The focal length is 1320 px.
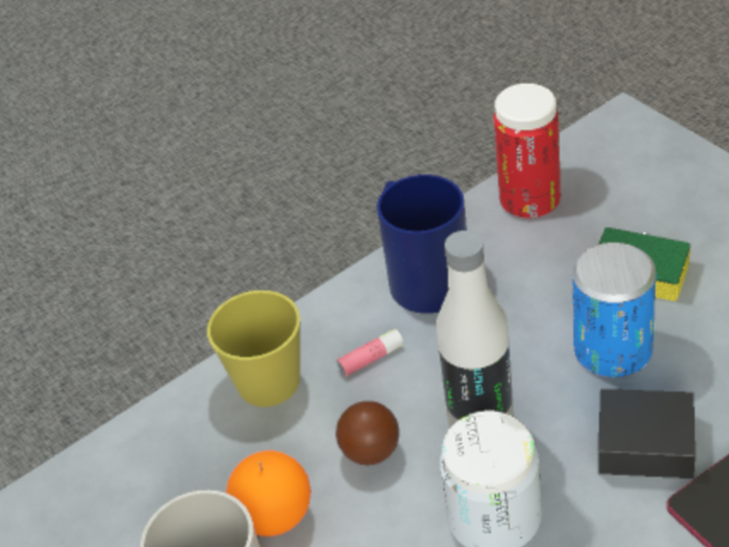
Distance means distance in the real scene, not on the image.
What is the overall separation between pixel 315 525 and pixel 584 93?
1.557m

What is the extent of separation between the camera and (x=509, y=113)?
1301 mm

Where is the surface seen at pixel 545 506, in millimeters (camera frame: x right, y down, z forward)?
(155, 200, 1135)

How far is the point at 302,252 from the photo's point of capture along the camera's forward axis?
2.307m

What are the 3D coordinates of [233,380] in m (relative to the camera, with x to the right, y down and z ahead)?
(-0.120, 0.098, 1.233)

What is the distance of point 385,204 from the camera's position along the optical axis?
128.7 centimetres

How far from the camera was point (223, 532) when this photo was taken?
1.133 metres

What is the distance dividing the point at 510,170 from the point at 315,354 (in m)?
0.274

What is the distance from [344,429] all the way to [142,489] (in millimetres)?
194

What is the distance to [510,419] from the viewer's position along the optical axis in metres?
1.079

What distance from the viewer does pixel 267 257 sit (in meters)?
2.309

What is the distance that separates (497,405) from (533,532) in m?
0.111

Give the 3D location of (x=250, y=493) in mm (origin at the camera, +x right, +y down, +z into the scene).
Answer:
(-94, 182, 1109)

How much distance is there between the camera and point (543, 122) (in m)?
1.298

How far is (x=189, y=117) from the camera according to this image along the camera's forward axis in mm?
2620

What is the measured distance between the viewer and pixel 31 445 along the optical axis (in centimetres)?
207.6
